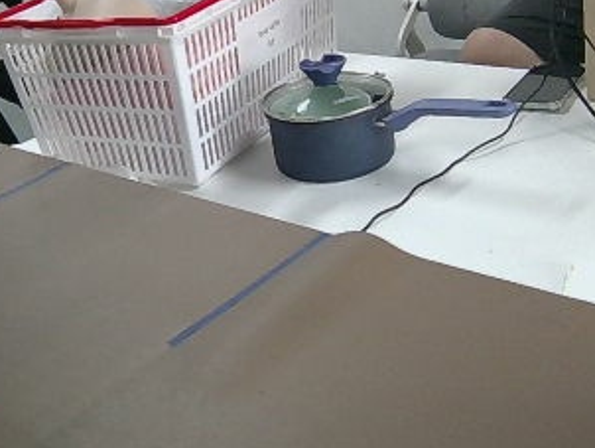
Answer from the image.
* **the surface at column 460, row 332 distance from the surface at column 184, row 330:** 0.21 m.
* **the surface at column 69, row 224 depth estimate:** 0.91 m.
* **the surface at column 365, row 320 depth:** 0.68 m.
